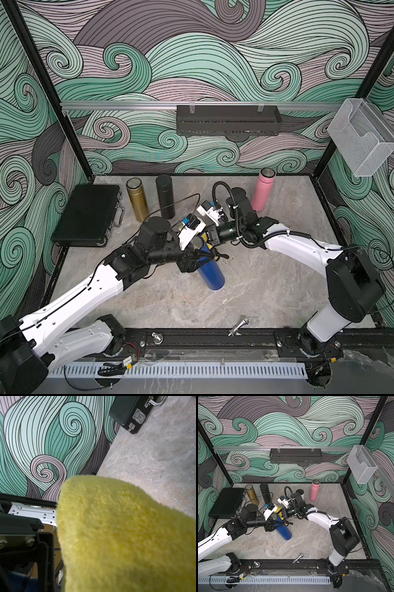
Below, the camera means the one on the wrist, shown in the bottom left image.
From the viewpoint of this photo, the point at <172, 494> is 0.240 m away.
The black case at <127, 411> has a depth from the camera of 0.356 m.
Between the point at <55, 426> and the point at <89, 459>, the lens is nearest to the point at <55, 426>.
The point at <190, 479> sits 0.212 m from the camera.
From the viewpoint of this photo, the point at <180, 436> is 0.249 m away.
In this image, the depth of the point at <188, 443> is roughly 0.229 m.
The estimated depth of the point at <64, 467> from the camera is 0.649 m.
Straight-line distance, the point at <89, 459> to the point at <64, 467>: 0.144 m.
